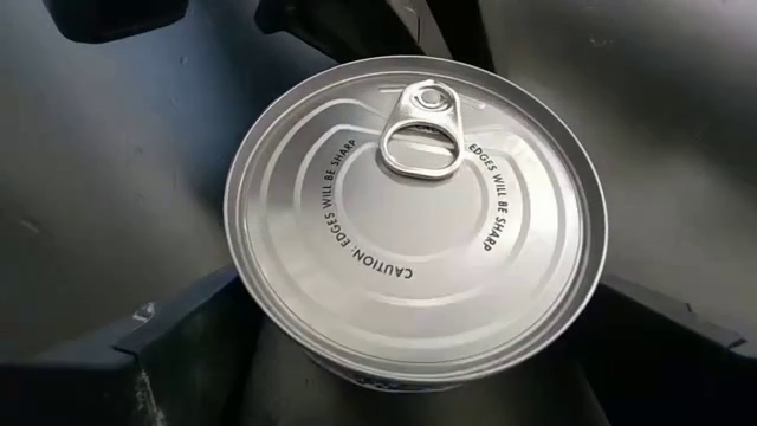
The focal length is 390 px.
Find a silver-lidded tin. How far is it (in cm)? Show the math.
Position in the image: (419, 246)
Edges: (288, 91), (543, 347)
Size in the image = √((543 - 288)² + (347 - 91)²) = 361 px
True size ≈ 8.2 cm
Distance = focal length × true size / size in the image = 390 × 8.2 / 361 = 8.9 cm
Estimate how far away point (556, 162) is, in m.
0.09
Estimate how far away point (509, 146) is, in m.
0.09
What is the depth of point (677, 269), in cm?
11.6
